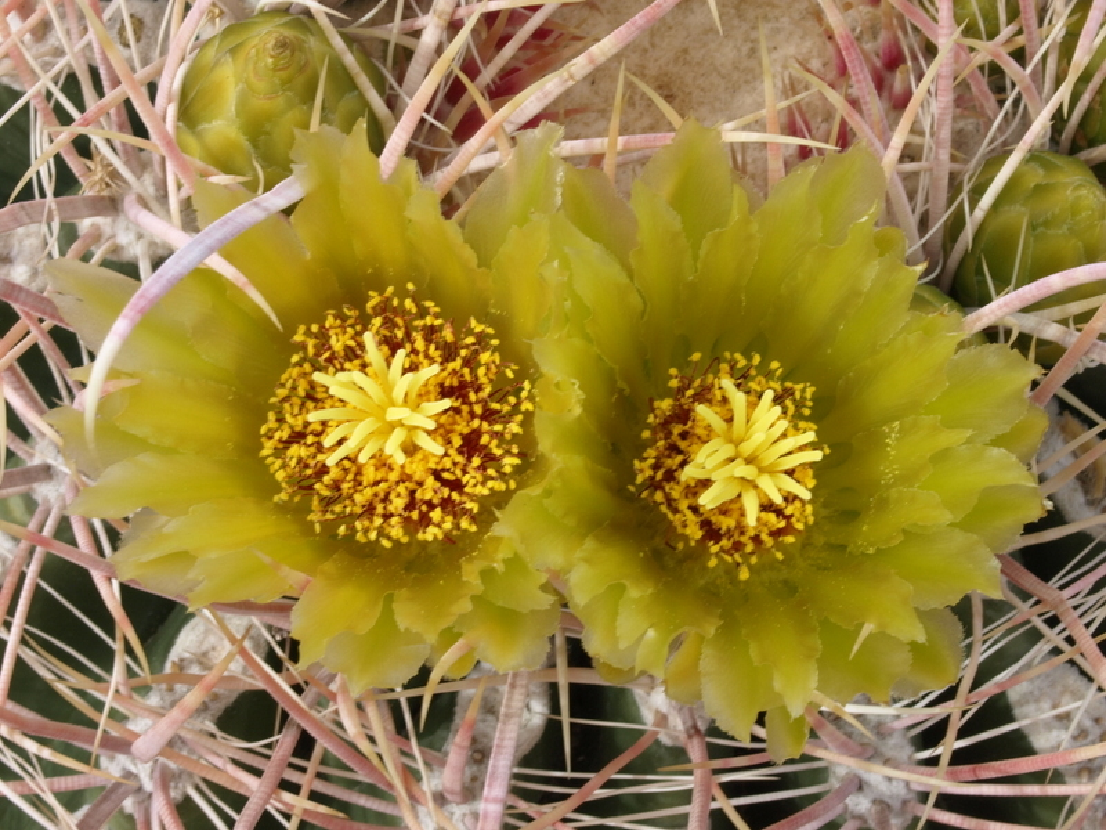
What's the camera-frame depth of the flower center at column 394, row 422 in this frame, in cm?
14.0 cm.

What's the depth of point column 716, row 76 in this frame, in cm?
16.5 cm.

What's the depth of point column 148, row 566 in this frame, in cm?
13.8 cm.

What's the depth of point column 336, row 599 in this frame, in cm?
13.5 cm.

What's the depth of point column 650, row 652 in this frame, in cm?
12.9 cm.

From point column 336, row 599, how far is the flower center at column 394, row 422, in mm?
17 mm.

